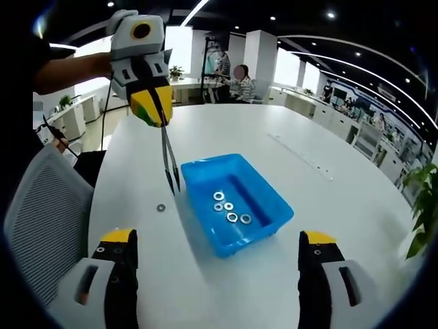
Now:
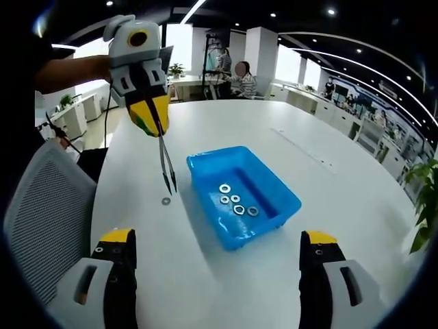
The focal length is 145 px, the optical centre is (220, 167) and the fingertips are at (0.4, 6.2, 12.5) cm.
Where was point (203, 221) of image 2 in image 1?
[197, 228]
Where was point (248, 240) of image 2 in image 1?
[240, 248]
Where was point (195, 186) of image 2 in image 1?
[189, 193]
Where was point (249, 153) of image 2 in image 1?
[243, 161]
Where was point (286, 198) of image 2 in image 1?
[279, 207]
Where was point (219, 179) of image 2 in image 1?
[213, 187]
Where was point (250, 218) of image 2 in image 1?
[242, 226]
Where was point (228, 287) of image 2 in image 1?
[221, 292]
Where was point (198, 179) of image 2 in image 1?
[192, 187]
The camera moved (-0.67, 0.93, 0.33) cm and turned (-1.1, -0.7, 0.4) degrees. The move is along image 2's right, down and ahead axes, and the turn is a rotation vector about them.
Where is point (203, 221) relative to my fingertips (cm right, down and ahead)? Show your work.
Same point in image 1: (197, 228)
Lens distortion: small
With the camera's turn undone = (197, 228) rotated by (1.1, 0.7, -0.4) degrees = (199, 225)
Parallax in x = 199 − 203 = -4 px, too small to triangulate
Depth ≈ 21.0 cm
Right of the camera ≈ -2.6 cm
Down from the camera ≈ 8.2 cm
From the fingertips = (right, down, depth) − fingertips = (-2.6, 8.2, 21.0) − (0.4, 6.2, 12.5) = (-3.0, 2.0, 8.5) cm
If I closed now, would that point be between the fingertips? no
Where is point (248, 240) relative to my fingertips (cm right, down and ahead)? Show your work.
Same point in image 1: (240, 248)
Lens distortion: too large to triangulate
Depth ≈ 14.1 cm
Right of the camera ≈ 3.0 cm
Down from the camera ≈ 8.0 cm
From the fingertips = (right, down, depth) − fingertips = (3.0, 8.0, 14.1) − (0.4, 6.2, 12.5) = (2.6, 1.8, 1.6) cm
If I closed now, would that point be between the fingertips? no
